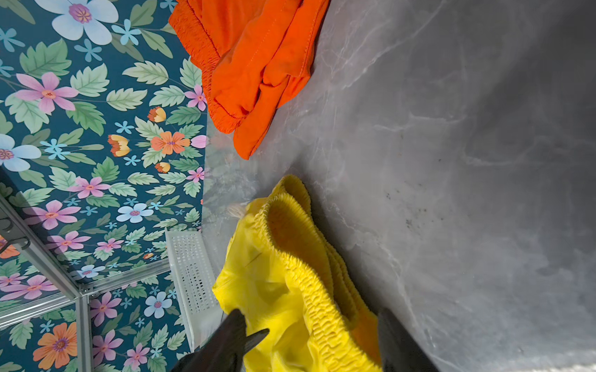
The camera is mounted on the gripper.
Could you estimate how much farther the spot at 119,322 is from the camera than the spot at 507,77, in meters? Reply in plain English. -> The spot at 119,322 is farther by 0.749 m.
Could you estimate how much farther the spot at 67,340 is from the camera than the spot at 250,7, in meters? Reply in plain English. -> The spot at 67,340 is farther by 0.524 m.
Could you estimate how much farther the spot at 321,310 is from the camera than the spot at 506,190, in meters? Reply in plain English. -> The spot at 321,310 is farther by 0.077 m.
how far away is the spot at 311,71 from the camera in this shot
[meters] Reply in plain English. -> Estimated at 0.217 m.
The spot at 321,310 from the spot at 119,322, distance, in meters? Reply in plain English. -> Best guess: 0.991 m.
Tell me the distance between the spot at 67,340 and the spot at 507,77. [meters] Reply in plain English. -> Around 1.192 m.
